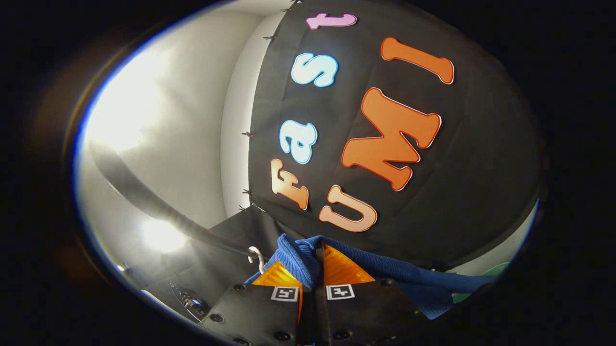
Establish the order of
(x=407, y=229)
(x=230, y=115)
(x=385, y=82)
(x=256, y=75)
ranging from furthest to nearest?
(x=230, y=115)
(x=256, y=75)
(x=407, y=229)
(x=385, y=82)

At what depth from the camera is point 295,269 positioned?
0.090 metres

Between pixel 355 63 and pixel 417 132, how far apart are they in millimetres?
426

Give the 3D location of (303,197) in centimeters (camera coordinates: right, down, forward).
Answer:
(-2.9, 14.1, 90.6)

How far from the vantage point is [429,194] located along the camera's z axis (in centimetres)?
51.5

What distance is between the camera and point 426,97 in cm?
38.0

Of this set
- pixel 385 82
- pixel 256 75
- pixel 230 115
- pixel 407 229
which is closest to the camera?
pixel 385 82

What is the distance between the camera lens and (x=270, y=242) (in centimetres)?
105.7

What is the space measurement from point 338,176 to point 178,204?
154.3cm

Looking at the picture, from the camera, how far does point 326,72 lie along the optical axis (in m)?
0.571

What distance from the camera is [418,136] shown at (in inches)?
18.28

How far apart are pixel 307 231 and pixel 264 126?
826mm

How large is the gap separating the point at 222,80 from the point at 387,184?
1.560 meters

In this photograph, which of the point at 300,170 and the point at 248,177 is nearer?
the point at 300,170

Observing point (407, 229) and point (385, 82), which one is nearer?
point (385, 82)

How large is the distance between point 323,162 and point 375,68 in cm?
57.1

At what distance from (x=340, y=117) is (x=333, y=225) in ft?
2.147

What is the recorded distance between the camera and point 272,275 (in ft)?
0.276

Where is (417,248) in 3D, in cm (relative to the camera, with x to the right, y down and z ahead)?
(60.7, 45.7, 61.6)

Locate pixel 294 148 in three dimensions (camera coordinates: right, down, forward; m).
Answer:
(-0.076, -0.176, 0.826)

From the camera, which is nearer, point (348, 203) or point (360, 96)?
point (360, 96)

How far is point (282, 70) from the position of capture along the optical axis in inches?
27.32

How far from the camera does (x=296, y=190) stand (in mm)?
921
